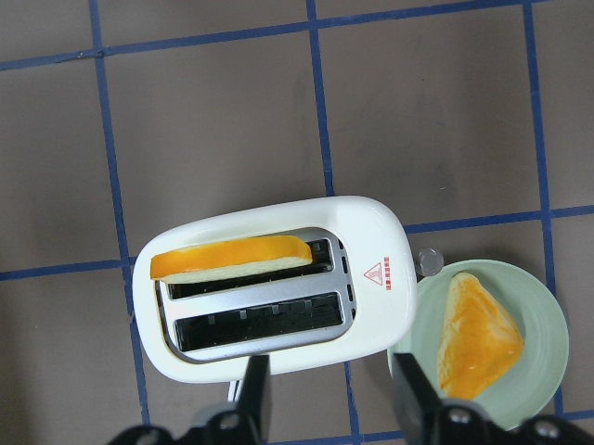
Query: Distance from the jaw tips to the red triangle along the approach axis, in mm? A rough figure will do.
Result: 168
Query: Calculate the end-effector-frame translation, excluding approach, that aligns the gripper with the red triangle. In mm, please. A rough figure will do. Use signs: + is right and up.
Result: [45, 4]
